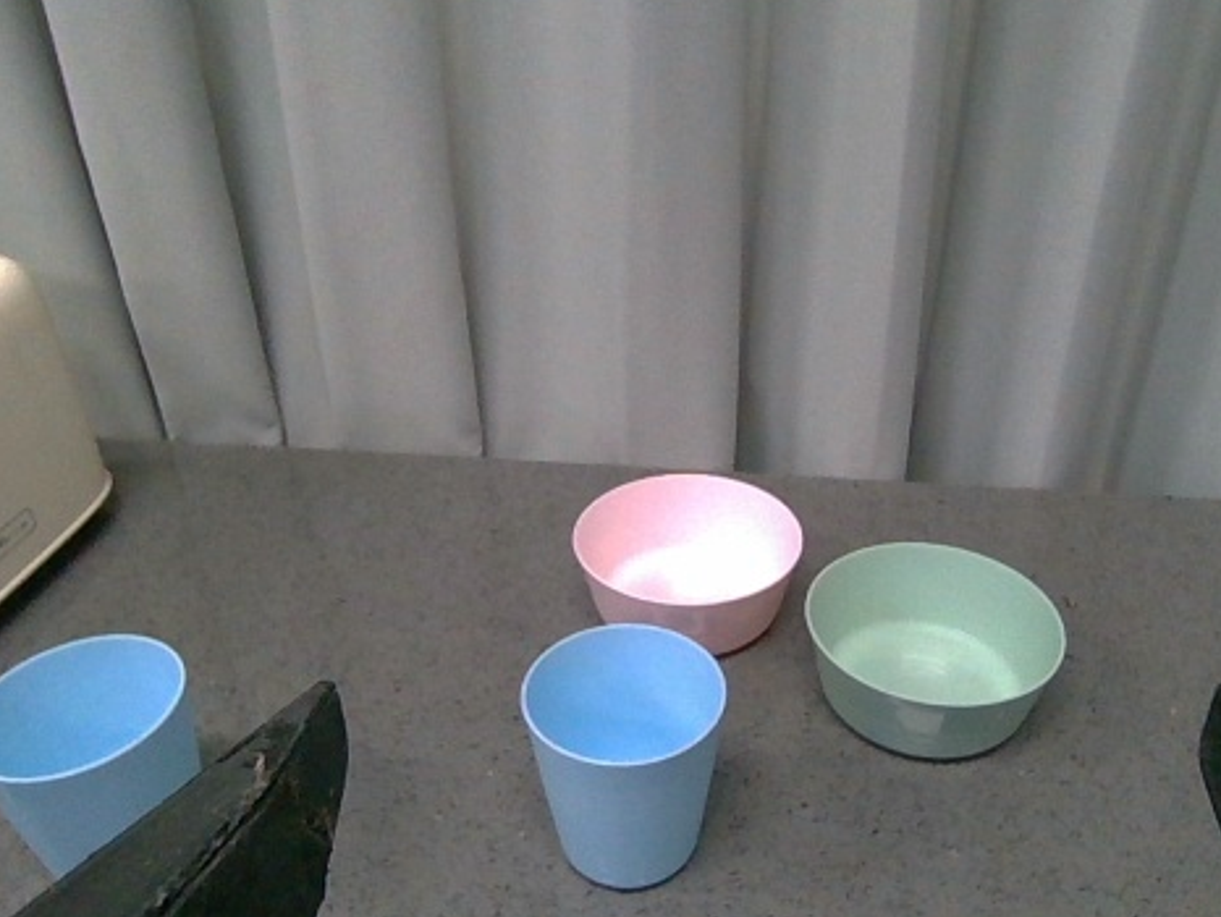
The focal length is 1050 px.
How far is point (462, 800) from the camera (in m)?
0.451
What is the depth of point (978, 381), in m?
0.684
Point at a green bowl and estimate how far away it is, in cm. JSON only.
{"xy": [936, 640], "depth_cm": 53.4}
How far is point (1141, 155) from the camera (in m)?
0.585
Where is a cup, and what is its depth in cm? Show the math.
Pixel: (622, 700)
Endpoints: (623, 624), (623, 889)
Size in the image = 889 - 624 = 265 px
Physical size ≈ 10.2 cm
Depth = focal length * physical size / size in the image = 1050 * 10.2 / 265 = 40.4 cm
